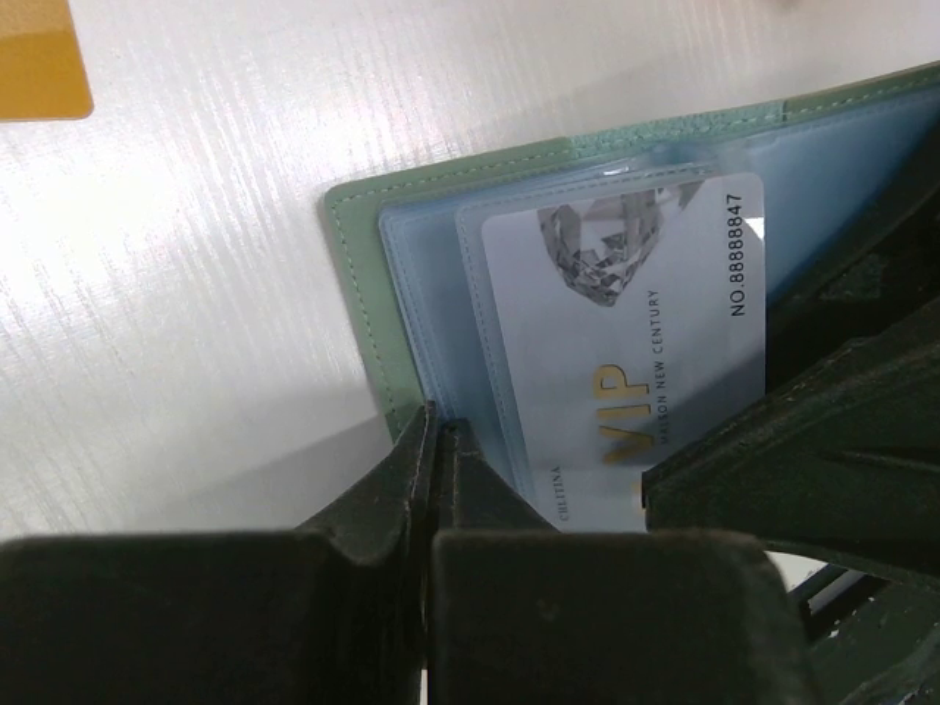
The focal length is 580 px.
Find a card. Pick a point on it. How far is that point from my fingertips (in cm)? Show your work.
Where the fingertips would meet: at (449, 432), depth ≈ 14.9 cm
Card: at (627, 294), depth ≈ 12.6 cm
Forward = object depth − fingertip depth = 12.6 − 14.9 = -2.3 cm
Right of the fingertips ≈ 4.0 cm
Down from the fingertips ≈ -3.3 cm
Distance = √(forward² + right² + down²) = √((-2.3)² + 4.0² + (-3.3)²) = 5.7 cm
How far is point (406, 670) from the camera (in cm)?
6.6
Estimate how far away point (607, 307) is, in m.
0.129
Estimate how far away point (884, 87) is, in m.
0.113
